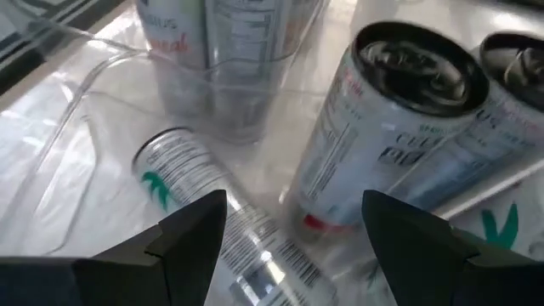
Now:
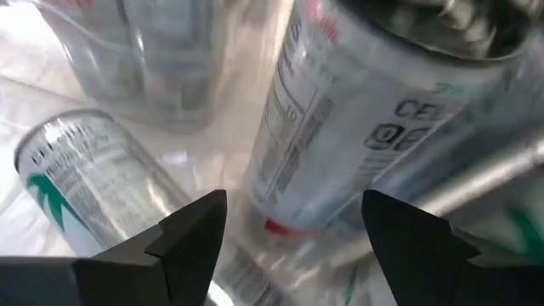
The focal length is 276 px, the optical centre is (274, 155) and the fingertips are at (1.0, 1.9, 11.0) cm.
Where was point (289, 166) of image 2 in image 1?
[326, 174]
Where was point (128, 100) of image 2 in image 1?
[200, 117]
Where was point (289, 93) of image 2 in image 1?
[331, 124]
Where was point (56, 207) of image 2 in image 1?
[162, 197]
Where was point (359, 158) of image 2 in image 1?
[376, 170]
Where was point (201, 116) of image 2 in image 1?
[256, 131]
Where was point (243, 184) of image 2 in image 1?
[291, 185]
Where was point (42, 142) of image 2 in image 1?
[154, 150]
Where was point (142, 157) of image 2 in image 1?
[220, 163]
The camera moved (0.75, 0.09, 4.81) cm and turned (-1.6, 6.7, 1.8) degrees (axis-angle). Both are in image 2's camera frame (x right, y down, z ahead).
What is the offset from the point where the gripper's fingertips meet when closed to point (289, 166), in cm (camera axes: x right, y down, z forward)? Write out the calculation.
Same point in image 1: (326, 174)
Lens distortion: small
With the camera's turn undone = (326, 174) rotated by (1.6, -6.7, -1.8) degrees = (294, 165)
Shift in x = 294 − 289 = 5 px, too small to triangulate
Estimated depth ≈ 11.4 cm
Right of the camera = (x − centre x) × depth ÷ focal length = (289 − 274) × 11.4 ÷ 276 = 0.6 cm
Down from the camera = (y − centre y) × depth ÷ focal length = (166 − 155) × 11.4 ÷ 276 = 0.5 cm
From the fingertips = (right, down, depth) − fingertips = (0.6, 0.5, 11.4) − (1.0, 1.9, 11.0) = (-0.4, -1.4, 0.4) cm
Between the fingers? maybe
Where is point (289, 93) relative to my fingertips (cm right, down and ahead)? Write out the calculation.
Same point in image 1: (331, 124)
Lens distortion: small
With the camera's turn undone = (331, 124) rotated by (1.6, -6.7, -1.8) degrees = (297, 115)
Shift in y = 115 − 93 = 22 px
Pixels from centre = 115 − 155 = -40 px
Depth = (focal length × move down − pixels from centre × move ahead) ÷ shift = (276 × 0.09 − (-40) × 4.81) ÷ 22 = (24.84 − (-192.4)) ÷ 22 = 217.24 ÷ 22 = 9.9 cm
Right of the camera = (x − centre x) × depth ÷ focal length = (289 − 274) × 9.9 ÷ 276 = 0.5 cm
Down from the camera = (y − centre y) × depth ÷ focal length = (93 − 155) × 9.9 ÷ 276 = -2.2 cm
From the fingertips = (right, down, depth) − fingertips = (0.5, -2.2, 9.9) − (1.0, 1.9, 11.0) = (-0.5, -4.1, -1.1) cm
Between the fingers? no
